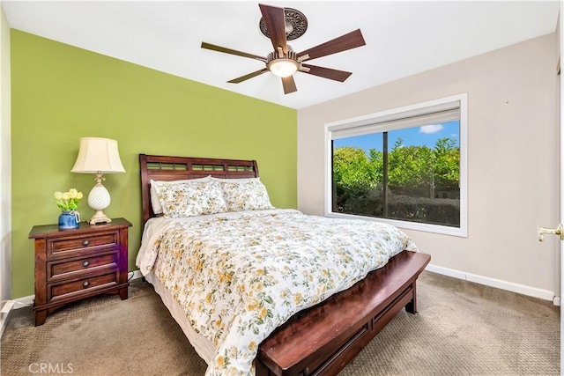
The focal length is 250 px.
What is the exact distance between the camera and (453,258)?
9.64 feet

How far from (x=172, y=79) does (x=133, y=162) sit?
1159 mm

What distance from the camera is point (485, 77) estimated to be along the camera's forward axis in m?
2.68

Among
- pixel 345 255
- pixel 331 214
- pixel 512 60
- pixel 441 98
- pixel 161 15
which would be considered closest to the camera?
pixel 345 255

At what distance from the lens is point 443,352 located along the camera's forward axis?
1675 mm

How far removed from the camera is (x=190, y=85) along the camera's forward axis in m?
3.34

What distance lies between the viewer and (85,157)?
2.29m

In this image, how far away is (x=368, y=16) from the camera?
2070 mm

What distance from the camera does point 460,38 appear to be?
94.1 inches

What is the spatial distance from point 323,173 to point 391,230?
2.16m

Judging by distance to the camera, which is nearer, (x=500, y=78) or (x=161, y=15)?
(x=161, y=15)

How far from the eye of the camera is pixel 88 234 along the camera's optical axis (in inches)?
87.0

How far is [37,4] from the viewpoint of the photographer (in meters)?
1.97

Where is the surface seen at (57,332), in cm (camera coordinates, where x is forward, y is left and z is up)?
(190, 170, -110)

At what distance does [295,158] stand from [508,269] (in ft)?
10.7

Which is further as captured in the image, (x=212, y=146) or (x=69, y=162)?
(x=212, y=146)

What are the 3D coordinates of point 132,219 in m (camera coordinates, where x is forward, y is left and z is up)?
(2.93, 1.75, -0.37)

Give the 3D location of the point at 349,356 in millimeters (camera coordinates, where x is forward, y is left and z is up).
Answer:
(1428, -384, -959)

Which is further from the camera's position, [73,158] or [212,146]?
[212,146]

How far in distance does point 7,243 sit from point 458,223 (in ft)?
15.0

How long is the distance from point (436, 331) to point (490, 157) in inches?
75.2

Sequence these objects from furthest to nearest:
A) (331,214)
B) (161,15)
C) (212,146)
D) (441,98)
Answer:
(331,214), (212,146), (441,98), (161,15)

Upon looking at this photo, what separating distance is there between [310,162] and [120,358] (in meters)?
3.66
